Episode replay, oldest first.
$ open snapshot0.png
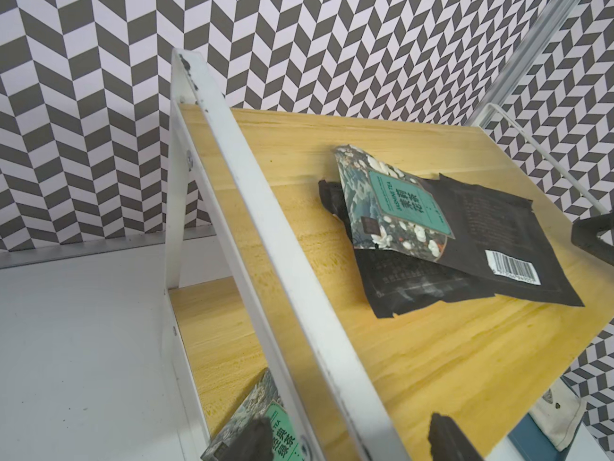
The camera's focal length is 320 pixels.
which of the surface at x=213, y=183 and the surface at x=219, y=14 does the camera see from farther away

the surface at x=219, y=14

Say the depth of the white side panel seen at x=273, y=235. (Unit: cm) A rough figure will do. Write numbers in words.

twelve centimetres

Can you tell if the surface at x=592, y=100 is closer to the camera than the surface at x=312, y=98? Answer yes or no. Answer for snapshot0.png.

no

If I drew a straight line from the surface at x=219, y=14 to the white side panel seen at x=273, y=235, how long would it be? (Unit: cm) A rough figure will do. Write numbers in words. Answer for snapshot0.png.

thirty-one centimetres

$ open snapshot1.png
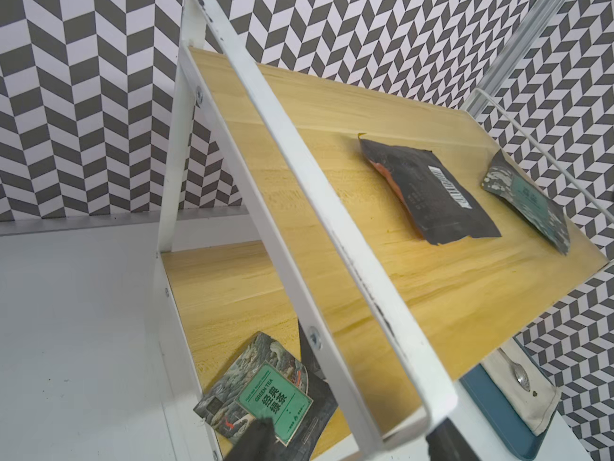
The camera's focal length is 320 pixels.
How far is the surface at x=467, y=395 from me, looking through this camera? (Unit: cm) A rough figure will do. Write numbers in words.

fifty-two centimetres

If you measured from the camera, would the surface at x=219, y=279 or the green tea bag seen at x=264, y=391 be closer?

the green tea bag seen at x=264, y=391

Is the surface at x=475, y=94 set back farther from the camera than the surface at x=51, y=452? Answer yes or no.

yes

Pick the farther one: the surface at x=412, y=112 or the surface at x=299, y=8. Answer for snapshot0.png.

the surface at x=412, y=112

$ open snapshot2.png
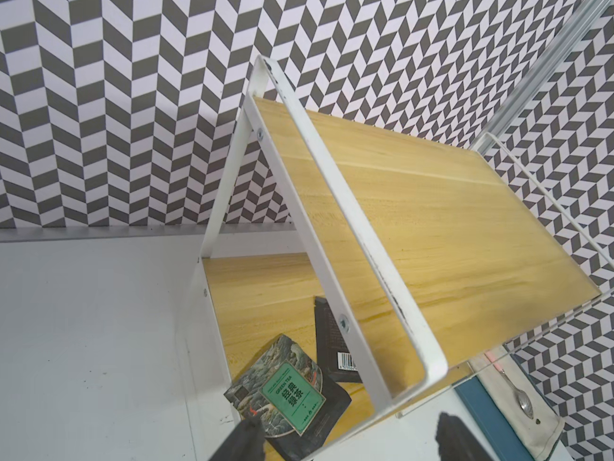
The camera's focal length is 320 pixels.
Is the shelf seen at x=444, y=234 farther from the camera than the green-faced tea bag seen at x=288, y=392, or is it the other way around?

the green-faced tea bag

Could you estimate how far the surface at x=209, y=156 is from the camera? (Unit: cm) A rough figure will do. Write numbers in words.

forty-nine centimetres

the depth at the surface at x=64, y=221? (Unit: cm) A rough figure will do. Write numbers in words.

forty-six centimetres

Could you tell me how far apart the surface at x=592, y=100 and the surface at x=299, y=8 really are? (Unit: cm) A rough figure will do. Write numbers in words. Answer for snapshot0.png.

fifty-five centimetres

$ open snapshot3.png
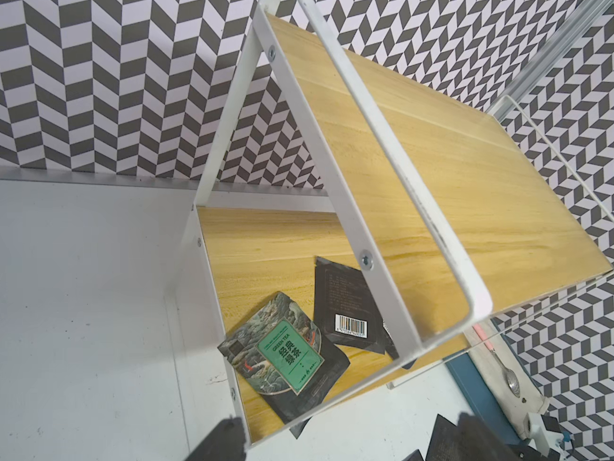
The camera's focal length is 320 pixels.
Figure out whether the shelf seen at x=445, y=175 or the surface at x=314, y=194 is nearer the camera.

the shelf seen at x=445, y=175

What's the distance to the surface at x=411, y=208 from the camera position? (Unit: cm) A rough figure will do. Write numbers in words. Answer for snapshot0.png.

eighteen centimetres

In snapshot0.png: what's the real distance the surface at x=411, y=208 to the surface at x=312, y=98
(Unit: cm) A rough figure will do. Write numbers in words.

thirty-four centimetres

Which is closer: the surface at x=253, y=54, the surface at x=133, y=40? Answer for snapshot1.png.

the surface at x=133, y=40

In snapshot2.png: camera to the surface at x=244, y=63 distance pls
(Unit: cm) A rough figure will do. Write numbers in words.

forty-one centimetres

